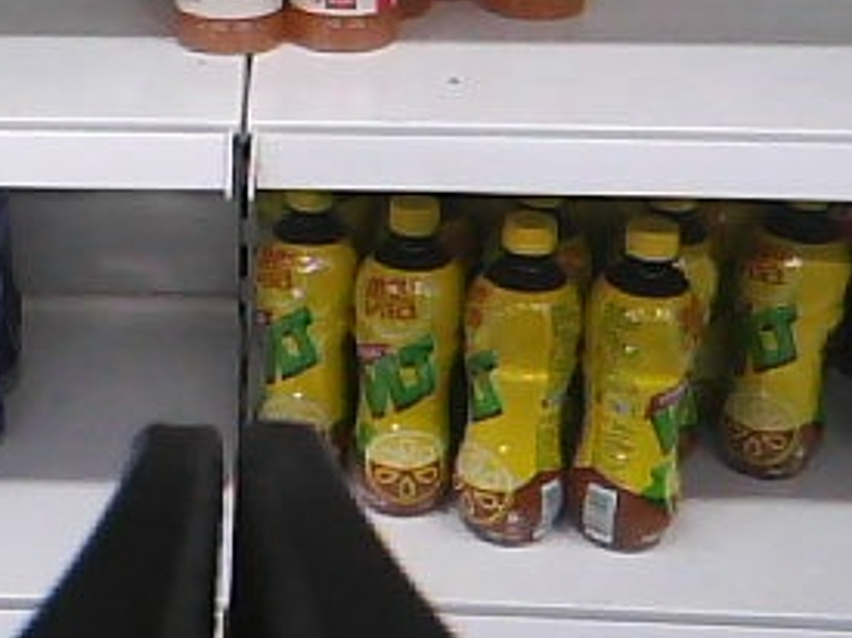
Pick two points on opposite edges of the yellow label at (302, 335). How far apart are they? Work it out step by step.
Real span ≈ 5.3 cm
Opposite edges: (265, 335), (349, 337)
Span in pixels = √((349 − 265)² + (337 − 335)²) = 84 px
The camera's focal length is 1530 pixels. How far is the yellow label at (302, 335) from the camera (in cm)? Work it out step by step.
Depth = focal length × real span / span in pixels = 1530 × 5.3 / 84 = 96.5 cm
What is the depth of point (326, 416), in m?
0.978
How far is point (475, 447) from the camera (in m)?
0.925
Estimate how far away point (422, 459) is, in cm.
94.8
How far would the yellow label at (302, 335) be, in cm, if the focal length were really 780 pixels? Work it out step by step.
Depth = focal length × real span / span in pixels = 780 × 5.3 / 84 = 49.2 cm
